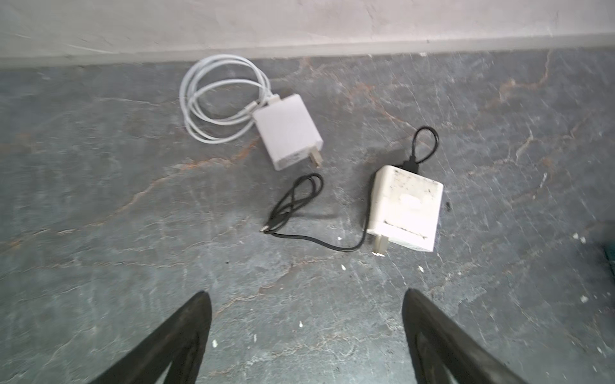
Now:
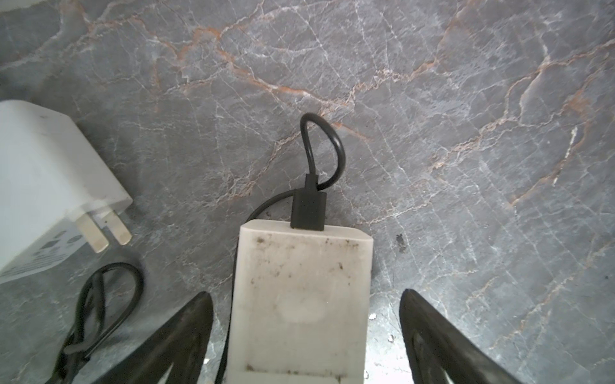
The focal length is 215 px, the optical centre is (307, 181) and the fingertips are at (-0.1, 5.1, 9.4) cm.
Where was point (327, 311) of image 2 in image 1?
[421, 207]
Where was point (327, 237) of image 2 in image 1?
[424, 177]
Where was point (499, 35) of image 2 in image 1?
[506, 120]
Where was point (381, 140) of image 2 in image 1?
[442, 153]
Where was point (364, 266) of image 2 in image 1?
[439, 193]
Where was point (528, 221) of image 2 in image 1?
[518, 213]
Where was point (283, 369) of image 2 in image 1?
[400, 226]
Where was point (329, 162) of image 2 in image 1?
[423, 153]
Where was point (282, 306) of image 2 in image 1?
[402, 199]
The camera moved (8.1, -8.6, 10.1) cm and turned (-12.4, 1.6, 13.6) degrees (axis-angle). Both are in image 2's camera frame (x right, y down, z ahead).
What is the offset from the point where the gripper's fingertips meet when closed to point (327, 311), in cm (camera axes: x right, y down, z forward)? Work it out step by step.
Same point in image 1: (421, 207)
Lens distortion: small
Without the rotation = (421, 207) rotated by (12.4, -1.6, -13.6) degrees = (412, 134)
Shift in y = 134 − 311 = -177 px
Pixels from centre = 134 − 181 = -47 px
Depth = (focal length × move down − pixels from centre × move ahead) / shift = (215 × (-8.6) − (-47) × 10.1) / (-177) = (-1849 − (-474.7)) / (-177) = -1374.3 / (-177) = 7.8 cm
Right of the camera ≈ 0.7 cm
Down from the camera ≈ 4.4 cm
From the fingertips = (right, down, depth) − fingertips = (0.7, 4.4, 7.8) − (-0.1, 5.1, 9.4) = (0.8, -0.7, -1.6) cm
If I closed now, would that point be between the fingertips? maybe
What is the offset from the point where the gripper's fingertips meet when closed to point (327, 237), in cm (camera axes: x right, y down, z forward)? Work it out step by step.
Same point in image 1: (424, 177)
Lens distortion: small
Without the rotation = (424, 177) rotated by (12.4, -1.6, -13.6) degrees = (411, 102)
Shift in y = 102 − 237 = -135 px
Pixels from centre = 102 − 181 = -79 px
Depth = (focal length × move down − pixels from centre × move ahead) / shift = (215 × (-8.6) − (-79) × 10.1) / (-135) = (-1849 − (-797.9)) / (-135) = -1051.1 / (-135) = 7.8 cm
Right of the camera = (x − centre x) × depth / focal length = (327 − 307) × 7.8 / 215 = 0.7 cm
Down from the camera = (y − centre y) × depth / focal length = (237 − 181) × 7.8 / 215 = 2.0 cm
From the fingertips = (right, down, depth) − fingertips = (0.7, 2.0, 7.8) − (-0.1, 5.1, 9.4) = (0.8, -3.1, -1.6) cm
If I closed now, would that point be between the fingertips? no
